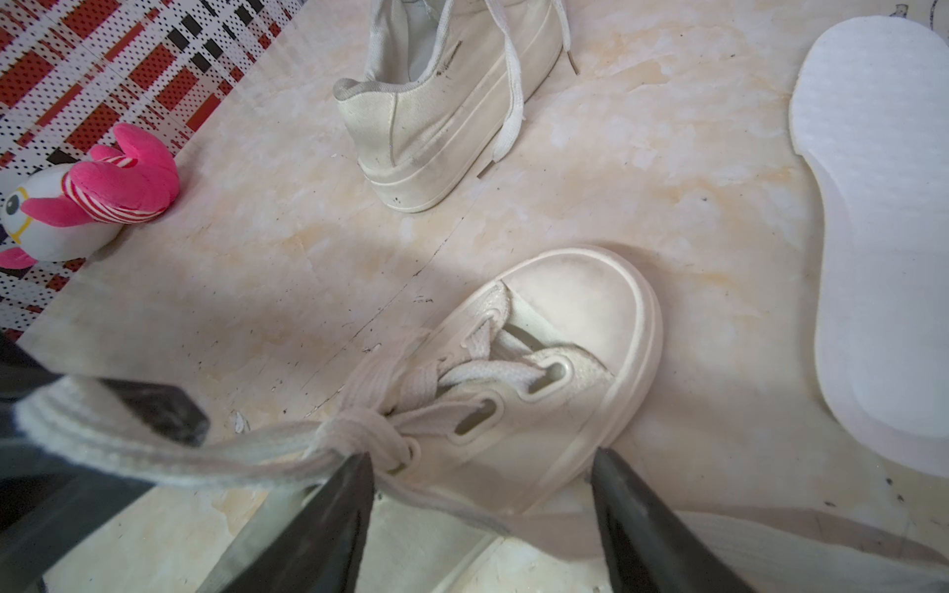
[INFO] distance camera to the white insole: 18.9 cm.
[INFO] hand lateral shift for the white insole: Right 22.3 cm.
